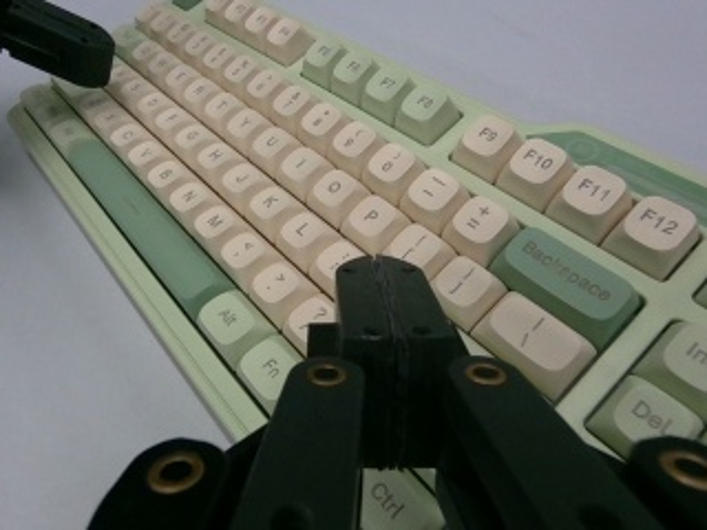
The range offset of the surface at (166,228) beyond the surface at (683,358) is 59 millimeters.
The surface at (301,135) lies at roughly 188 millimeters from the camera.
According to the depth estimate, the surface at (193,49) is 231 millimeters from the camera.
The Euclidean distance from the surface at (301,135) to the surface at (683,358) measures 142 millimeters.
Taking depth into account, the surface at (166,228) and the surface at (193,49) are 109 millimeters apart.
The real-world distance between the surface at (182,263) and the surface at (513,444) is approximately 136 millimeters.
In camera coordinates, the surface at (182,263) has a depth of 165 millimeters.
